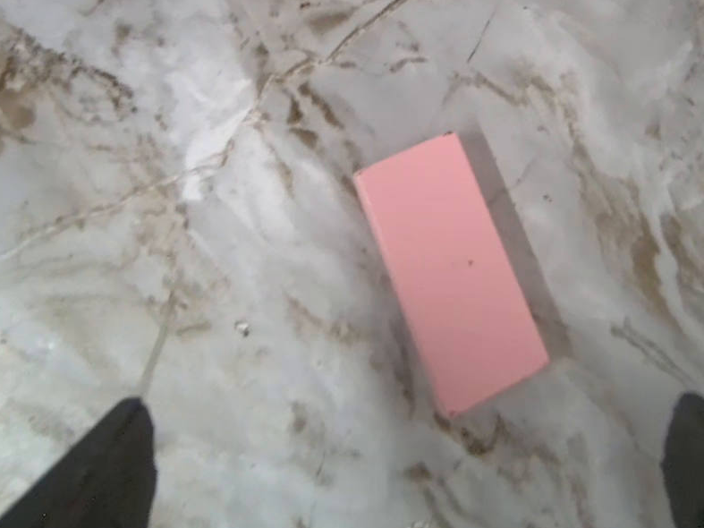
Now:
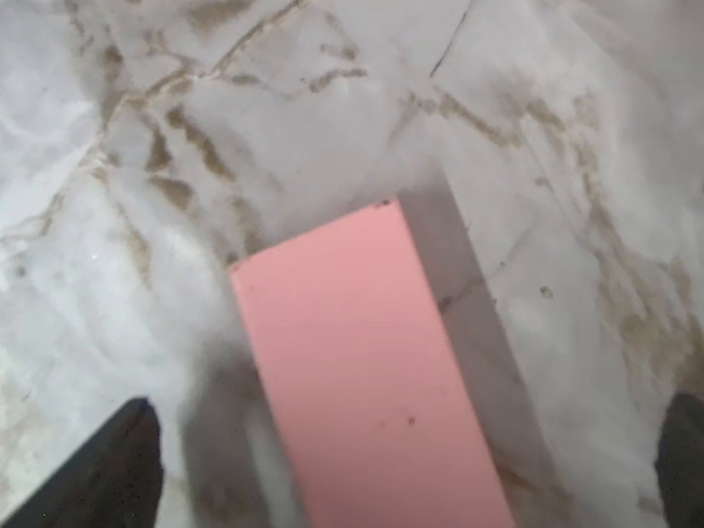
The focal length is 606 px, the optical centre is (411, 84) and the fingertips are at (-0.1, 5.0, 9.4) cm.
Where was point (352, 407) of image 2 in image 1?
[433, 256]
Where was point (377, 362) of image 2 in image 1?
[448, 231]
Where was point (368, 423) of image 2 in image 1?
[444, 263]
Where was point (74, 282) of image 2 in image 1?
[244, 195]
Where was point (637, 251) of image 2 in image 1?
[604, 171]
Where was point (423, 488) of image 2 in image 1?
[479, 306]
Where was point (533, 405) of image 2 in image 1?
[541, 269]
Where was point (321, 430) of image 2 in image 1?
[415, 268]
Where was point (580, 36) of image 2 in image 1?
[563, 34]
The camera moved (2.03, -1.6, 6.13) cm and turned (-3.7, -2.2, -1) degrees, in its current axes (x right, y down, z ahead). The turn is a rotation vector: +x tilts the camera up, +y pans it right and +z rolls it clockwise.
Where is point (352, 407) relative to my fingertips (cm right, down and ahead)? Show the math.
Same point in image 1: (433, 256)
Lens distortion: small
Without the rotation = (433, 256) rotated by (3.7, 2.2, 1) degrees = (453, 215)
Shift in y = 215 - 407 = -192 px
Pixels from centre = 215 - 84 = 131 px
Depth = (focal length * move down - pixels from centre * move ahead) / shift = (606 * (-1.6) - 131 * 6.13) / (-192) = (-969.6 - 803.03) / (-192) = -1772.63 / (-192) = 9.2 cm
Right of the camera ≈ -0.9 cm
Down from the camera ≈ 4.6 cm
From the fingertips = (right, down, depth) - fingertips = (-0.9, 4.6, 9.2) - (-0.1, 5.0, 9.4) = (-0.8, -0.4, -0.2) cm
Between the fingers? yes
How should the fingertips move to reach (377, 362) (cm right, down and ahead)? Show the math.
Same point in image 1: (448, 231)
Lens distortion: small
Without the rotation = (448, 231) rotated by (3.7, 2.2, 1) degrees = (469, 191)
Shift in y = 191 - 362 = -171 px
Pixels from centre = 191 - 84 = 107 px
Depth = (focal length * move down - pixels from centre * move ahead) / shift = (606 * (-1.6) - 107 * 6.13) / (-171) = (-969.6 - 655.91) / (-171) = -1625.51 / (-171) = 9.5 cm
Right of the camera ≈ -0.5 cm
Down from the camera ≈ 4.1 cm
From the fingertips = (right, down, depth) - fingertips = (-0.5, 4.1, 9.5) - (-0.1, 5.0, 9.4) = (-0.4, -0.9, 0.1) cm
Between the fingers? maybe
